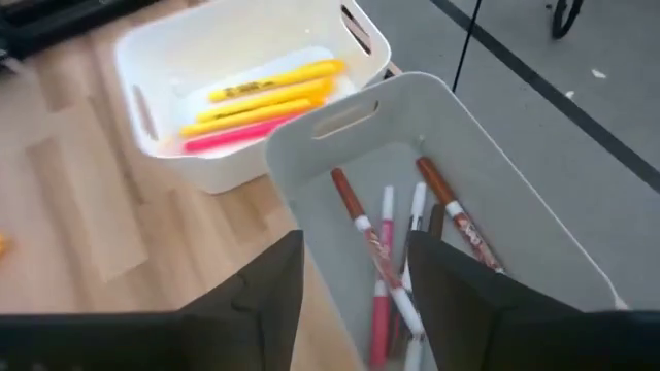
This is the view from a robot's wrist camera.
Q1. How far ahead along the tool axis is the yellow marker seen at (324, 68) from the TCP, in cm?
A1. 25.7 centimeters

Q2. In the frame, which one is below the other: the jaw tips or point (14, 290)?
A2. point (14, 290)

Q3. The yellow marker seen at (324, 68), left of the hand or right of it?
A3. left

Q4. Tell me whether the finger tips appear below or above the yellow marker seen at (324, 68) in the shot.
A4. below

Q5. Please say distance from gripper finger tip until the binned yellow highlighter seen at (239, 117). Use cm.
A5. 24.1 centimeters

